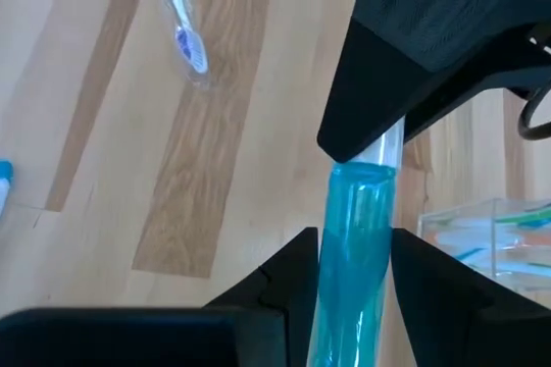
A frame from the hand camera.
the teal tube z-depth: 97 mm
